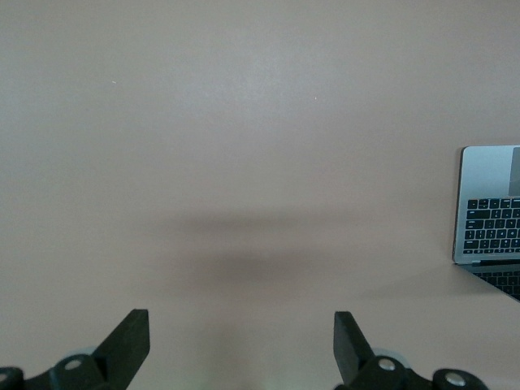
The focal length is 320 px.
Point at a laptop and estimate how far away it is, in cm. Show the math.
Position in the image: (486, 243)
Edges: (486, 145), (486, 281)
Apparent span = 281 − 145 = 136 px
True span ≈ 22.7 cm
Distance from the camera = focal length × true span ÷ apparent span = 320 × 22.7 ÷ 136 = 53.4 cm
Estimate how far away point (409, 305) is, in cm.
58.3
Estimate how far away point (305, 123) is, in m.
0.523
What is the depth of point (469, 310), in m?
0.586
